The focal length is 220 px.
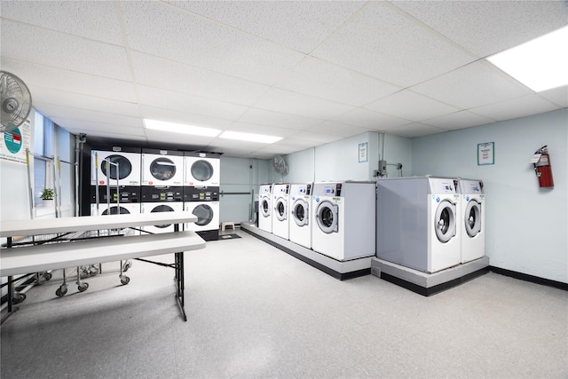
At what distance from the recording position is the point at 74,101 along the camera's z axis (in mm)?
2586

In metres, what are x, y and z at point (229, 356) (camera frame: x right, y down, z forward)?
(-0.39, 1.19, 1.59)

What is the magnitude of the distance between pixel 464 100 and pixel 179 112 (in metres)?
3.44

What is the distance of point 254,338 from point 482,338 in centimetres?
183

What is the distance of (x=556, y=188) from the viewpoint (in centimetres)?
274

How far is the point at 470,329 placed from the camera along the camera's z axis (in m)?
1.90

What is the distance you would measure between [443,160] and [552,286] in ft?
6.90

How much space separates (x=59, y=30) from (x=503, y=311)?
4.31m

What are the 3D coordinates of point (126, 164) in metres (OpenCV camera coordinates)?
(-3.16, -0.50, 4.46)

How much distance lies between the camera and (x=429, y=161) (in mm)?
4059

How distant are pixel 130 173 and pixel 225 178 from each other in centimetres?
267

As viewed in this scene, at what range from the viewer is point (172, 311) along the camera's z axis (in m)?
2.17

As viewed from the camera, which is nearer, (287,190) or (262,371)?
(262,371)

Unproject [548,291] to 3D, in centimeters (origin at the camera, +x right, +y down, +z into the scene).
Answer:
(314, 121, 264)

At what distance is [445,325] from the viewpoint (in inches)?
77.2

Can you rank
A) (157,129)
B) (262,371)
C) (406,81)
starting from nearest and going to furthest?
1. (262,371)
2. (406,81)
3. (157,129)

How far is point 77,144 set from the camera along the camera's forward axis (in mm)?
4141

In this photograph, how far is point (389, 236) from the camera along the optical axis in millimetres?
3109

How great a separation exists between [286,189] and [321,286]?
2.00m

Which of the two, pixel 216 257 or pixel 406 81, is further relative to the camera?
pixel 216 257

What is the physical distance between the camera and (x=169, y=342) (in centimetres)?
173

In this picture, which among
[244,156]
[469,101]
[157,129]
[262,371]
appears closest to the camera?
[262,371]

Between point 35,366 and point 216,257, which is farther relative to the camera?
point 216,257
